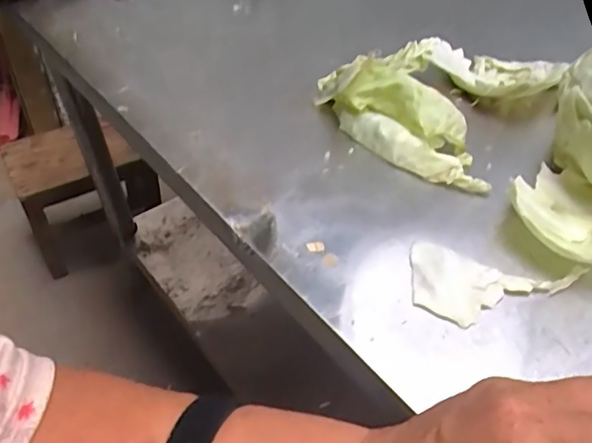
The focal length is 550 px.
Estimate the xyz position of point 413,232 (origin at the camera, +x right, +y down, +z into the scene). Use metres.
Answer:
(0.077, 0.007, 0.361)

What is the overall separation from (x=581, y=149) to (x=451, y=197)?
0.287ft

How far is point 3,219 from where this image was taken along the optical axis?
143.1 centimetres

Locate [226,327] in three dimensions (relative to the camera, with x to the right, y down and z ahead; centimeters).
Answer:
(-13.0, 19.9, 103.5)

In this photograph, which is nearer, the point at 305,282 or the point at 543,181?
the point at 305,282

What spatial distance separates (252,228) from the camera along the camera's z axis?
35.9 centimetres

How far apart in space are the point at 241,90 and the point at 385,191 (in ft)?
0.578

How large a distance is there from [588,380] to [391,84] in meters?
0.250

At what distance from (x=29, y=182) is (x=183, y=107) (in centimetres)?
86.7

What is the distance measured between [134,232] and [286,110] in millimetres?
836

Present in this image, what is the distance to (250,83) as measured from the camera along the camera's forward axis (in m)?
0.498

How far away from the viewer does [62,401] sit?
267mm

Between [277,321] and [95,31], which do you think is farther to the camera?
[277,321]

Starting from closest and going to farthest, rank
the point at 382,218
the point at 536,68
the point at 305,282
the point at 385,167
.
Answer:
the point at 305,282 < the point at 382,218 < the point at 385,167 < the point at 536,68

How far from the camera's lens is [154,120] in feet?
1.451

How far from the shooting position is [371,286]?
0.323m

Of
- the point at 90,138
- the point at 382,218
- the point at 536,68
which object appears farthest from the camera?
the point at 90,138

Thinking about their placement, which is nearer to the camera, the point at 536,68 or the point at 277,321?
the point at 536,68

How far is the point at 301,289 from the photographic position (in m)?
0.327

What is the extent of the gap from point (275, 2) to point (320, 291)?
0.420m

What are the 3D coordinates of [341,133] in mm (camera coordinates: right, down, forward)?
(36, -69, 430)

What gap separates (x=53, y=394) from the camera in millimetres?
269

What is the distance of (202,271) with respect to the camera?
1.127m
